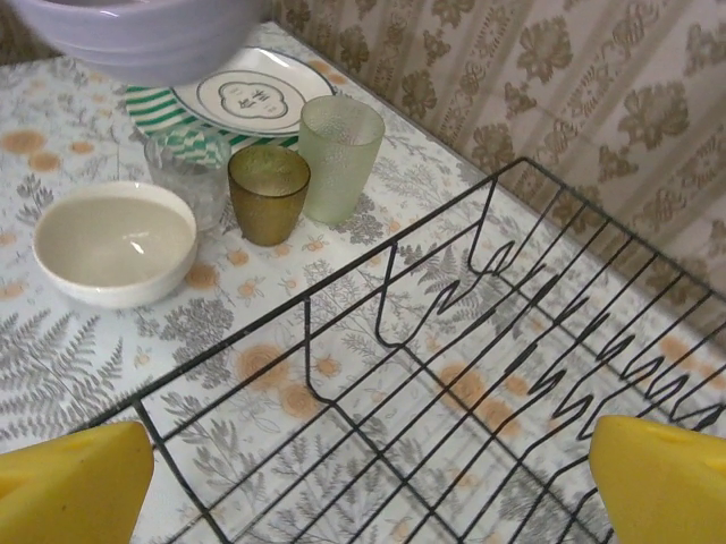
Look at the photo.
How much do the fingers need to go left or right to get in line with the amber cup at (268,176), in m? 0.094 m left
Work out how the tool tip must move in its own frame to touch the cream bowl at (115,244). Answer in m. 0.227 m left, then 0.075 m down, then 0.305 m forward
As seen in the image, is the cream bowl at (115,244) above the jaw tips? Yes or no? Yes
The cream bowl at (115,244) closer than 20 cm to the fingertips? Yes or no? No
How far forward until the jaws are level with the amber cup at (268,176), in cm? ~36.0 cm
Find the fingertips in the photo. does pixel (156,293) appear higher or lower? Higher
